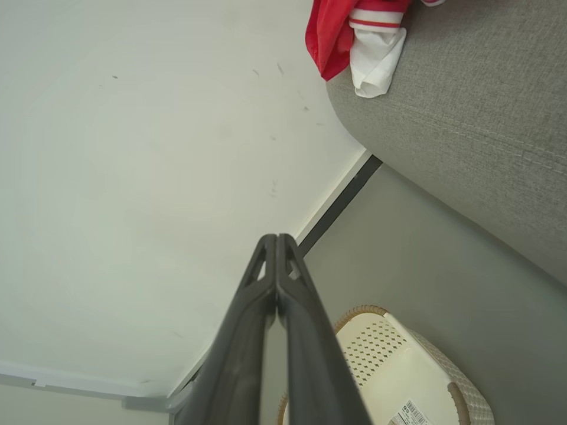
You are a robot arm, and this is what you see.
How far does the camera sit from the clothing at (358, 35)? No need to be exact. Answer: It's roughly 28 centimeters from the lens.
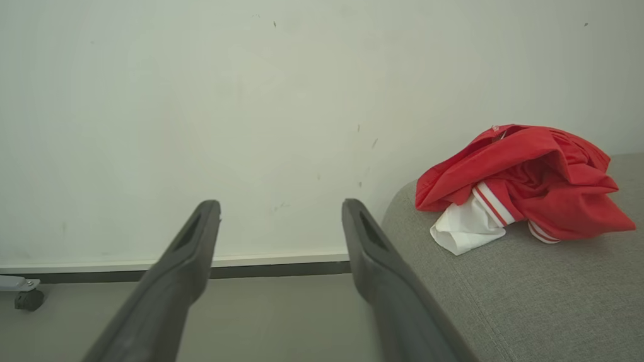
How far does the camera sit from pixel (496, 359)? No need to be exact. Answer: It's roughly 26 centimeters from the lens.
